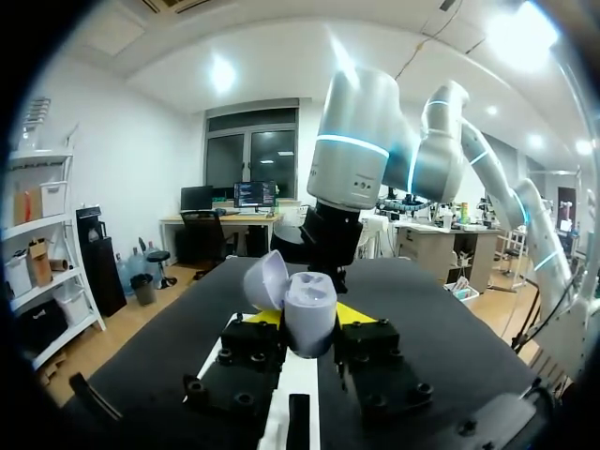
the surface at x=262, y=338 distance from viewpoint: 71 mm.
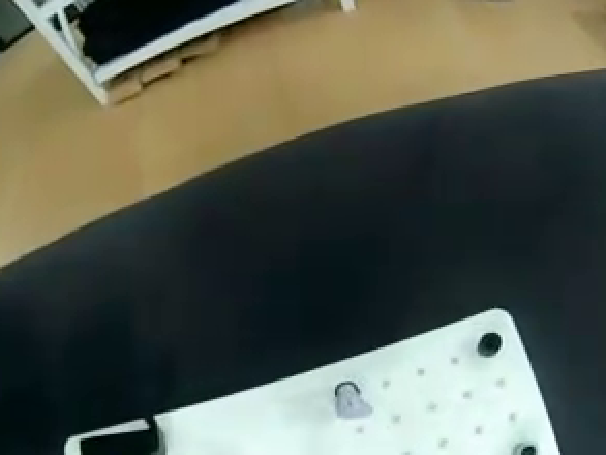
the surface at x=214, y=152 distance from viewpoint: 1456 mm.
